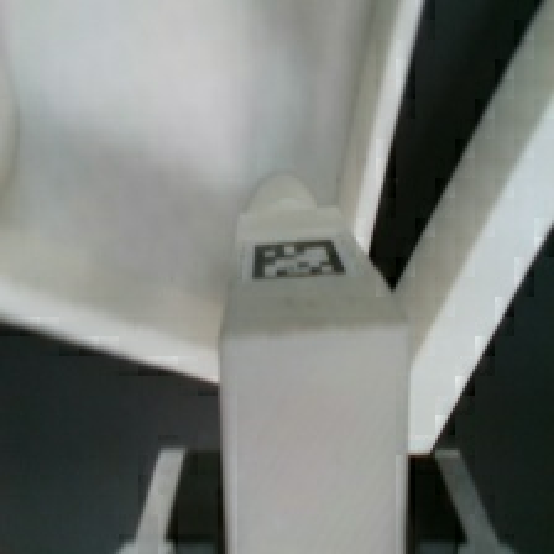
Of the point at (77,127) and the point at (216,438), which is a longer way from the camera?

the point at (216,438)

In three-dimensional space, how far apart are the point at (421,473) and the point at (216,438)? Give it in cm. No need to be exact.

11 cm

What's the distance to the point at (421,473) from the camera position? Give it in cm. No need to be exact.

8 cm

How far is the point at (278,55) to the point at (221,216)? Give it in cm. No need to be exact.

4 cm

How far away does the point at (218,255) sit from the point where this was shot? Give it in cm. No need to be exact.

16 cm

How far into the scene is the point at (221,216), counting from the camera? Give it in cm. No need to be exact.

15 cm

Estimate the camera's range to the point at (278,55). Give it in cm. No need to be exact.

15 cm

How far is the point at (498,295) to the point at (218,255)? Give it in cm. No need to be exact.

11 cm

